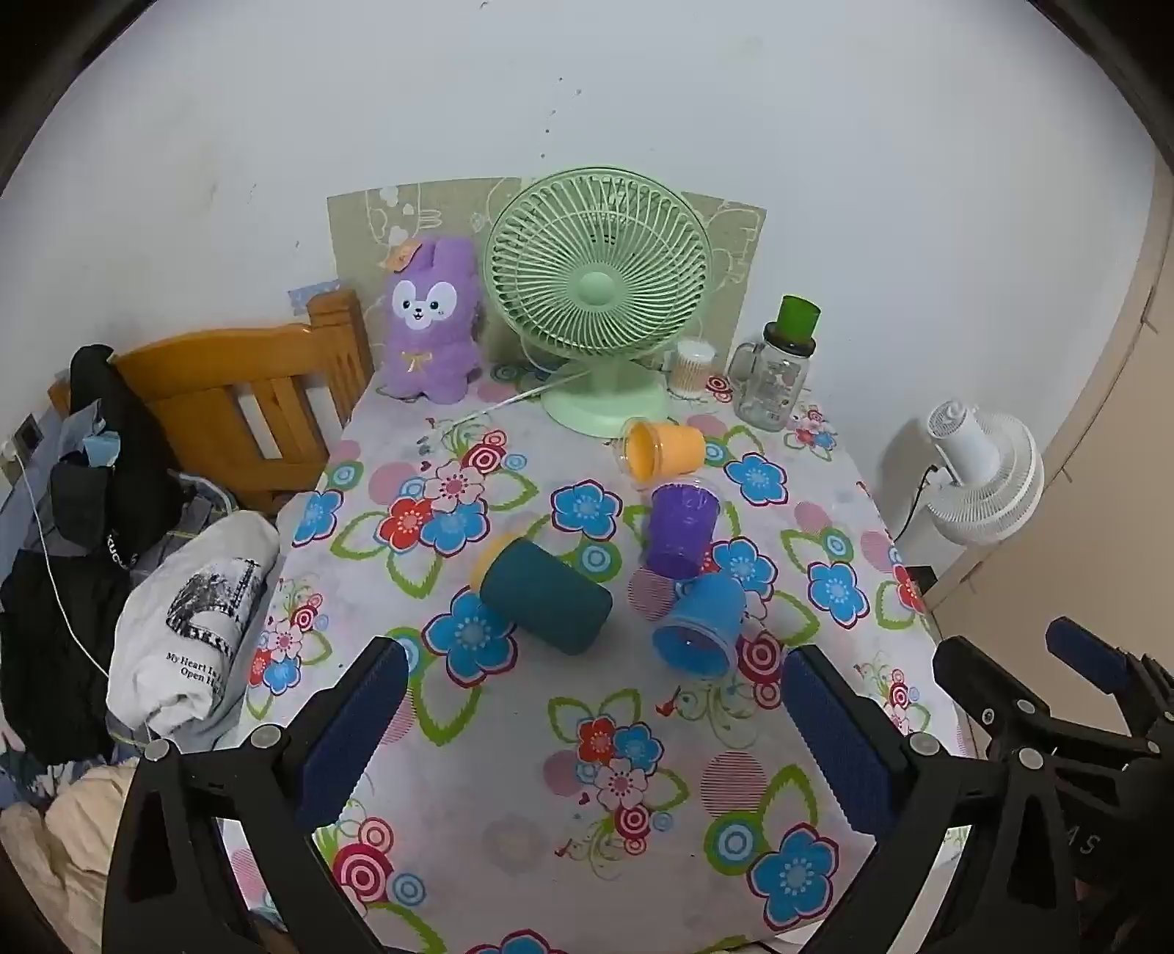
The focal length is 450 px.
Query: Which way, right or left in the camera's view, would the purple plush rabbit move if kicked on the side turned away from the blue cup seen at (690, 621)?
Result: right
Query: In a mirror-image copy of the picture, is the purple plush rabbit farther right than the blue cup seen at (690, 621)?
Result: yes
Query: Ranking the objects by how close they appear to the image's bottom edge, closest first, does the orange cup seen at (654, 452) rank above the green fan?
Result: yes
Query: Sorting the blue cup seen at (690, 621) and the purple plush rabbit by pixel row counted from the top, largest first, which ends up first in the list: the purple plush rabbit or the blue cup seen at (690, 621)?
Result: the blue cup
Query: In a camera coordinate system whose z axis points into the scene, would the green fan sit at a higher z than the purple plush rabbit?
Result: no
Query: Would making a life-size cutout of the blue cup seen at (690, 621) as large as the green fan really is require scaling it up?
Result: yes
